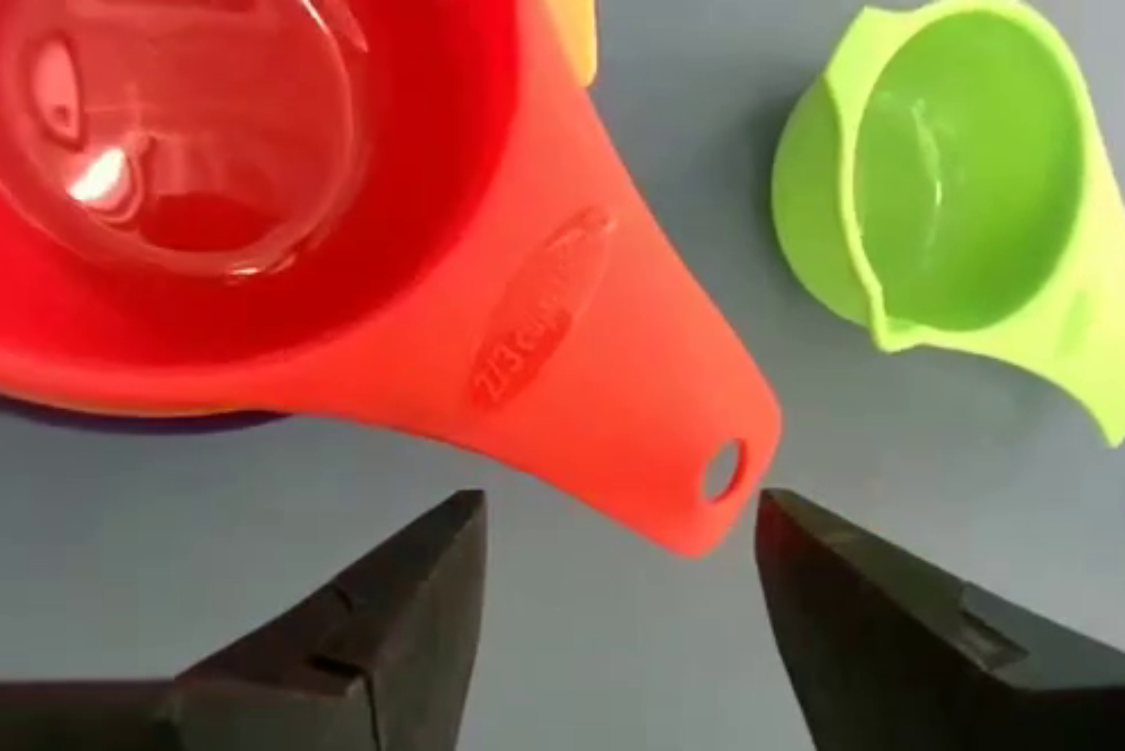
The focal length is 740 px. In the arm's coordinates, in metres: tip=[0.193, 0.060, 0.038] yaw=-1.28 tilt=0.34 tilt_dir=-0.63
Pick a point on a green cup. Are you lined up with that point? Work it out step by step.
Green cup: pixel (953, 228)
Going straight down, the gripper lands at: (554, 458)
Gap right in the image ≈ 0.096 m
Gap up in the image ≈ 0.051 m
Image right, in the arm's axes = (cos(yaw), sin(yaw)) = (cos(-1.28), sin(-1.28)) = (0.287, -0.958)
Image up, in the arm's axes = (-sin(yaw), cos(yaw)) = (0.958, 0.287)
Move = gap right × image right + gap up × image up = 0.096 × (0.287, -0.958) + 0.051 × (0.958, 0.287) = (0.076, -0.077) m
New position = tip + move = (0.193, 0.060) + (0.076, -0.077) = (0.269, -0.017) m
Distance to move = √(0.076² + (-0.077)²) = 0.108 m
Lined up (within 0.02 m)? 0.108 ≥ 0.02, so no
